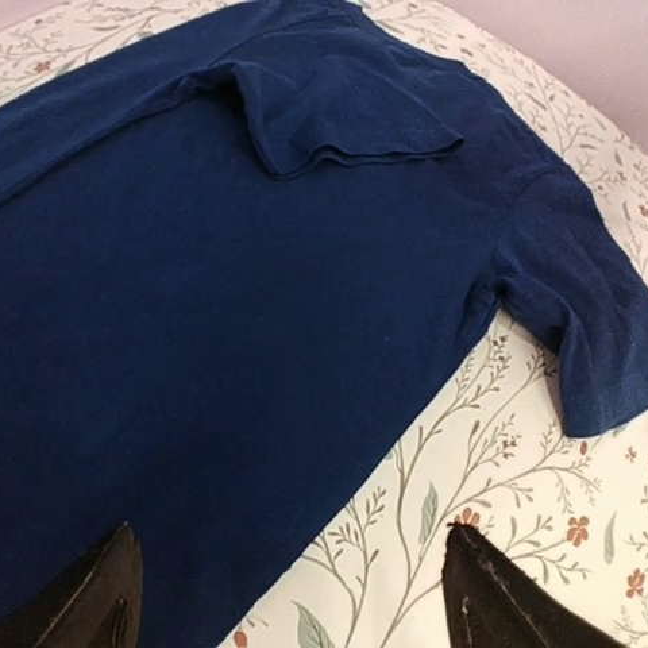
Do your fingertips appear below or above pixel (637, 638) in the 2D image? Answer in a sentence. In the 2D image, the fingertips are above pixel (637, 638).
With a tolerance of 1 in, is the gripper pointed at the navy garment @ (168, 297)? no
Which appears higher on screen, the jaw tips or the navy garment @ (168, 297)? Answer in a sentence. The navy garment @ (168, 297) is higher in the picture.
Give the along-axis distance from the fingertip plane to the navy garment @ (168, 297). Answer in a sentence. Moving straight along its axis, the tool tip reaches the level of the navy garment @ (168, 297) after 0.14 m.
